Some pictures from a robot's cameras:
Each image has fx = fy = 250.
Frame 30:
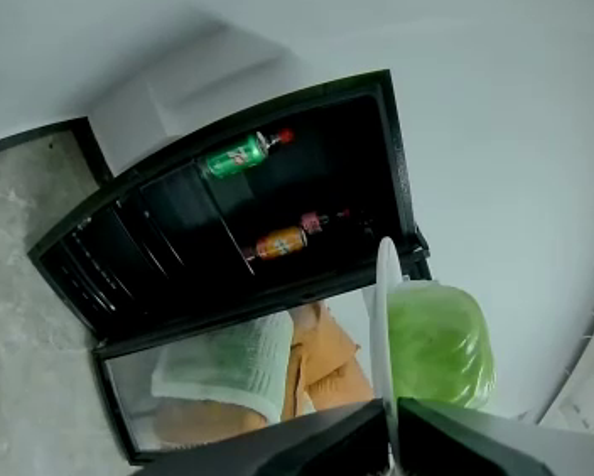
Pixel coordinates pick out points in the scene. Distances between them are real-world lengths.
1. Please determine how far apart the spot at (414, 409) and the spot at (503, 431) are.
3.3 centimetres.
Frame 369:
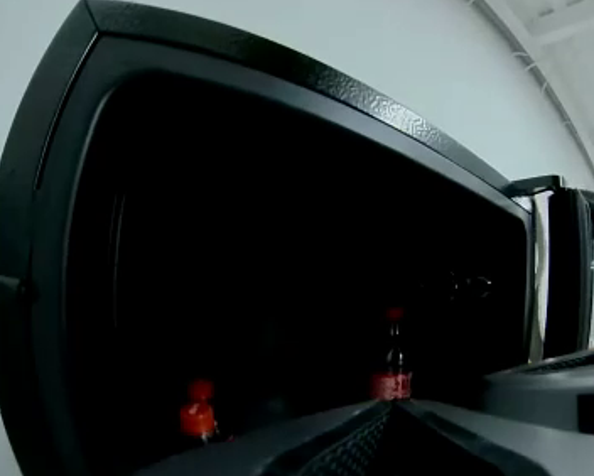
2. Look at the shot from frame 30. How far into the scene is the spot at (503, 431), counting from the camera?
4.4 centimetres.
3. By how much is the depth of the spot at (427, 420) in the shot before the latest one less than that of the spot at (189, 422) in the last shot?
13.6 centimetres.
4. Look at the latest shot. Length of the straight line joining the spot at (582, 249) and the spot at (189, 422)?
39.5 centimetres.
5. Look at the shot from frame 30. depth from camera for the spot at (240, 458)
5.4 centimetres.
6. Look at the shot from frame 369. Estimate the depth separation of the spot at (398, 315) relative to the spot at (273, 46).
18.9 centimetres.
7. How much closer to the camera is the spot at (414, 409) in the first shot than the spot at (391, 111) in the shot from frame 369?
6.1 centimetres.
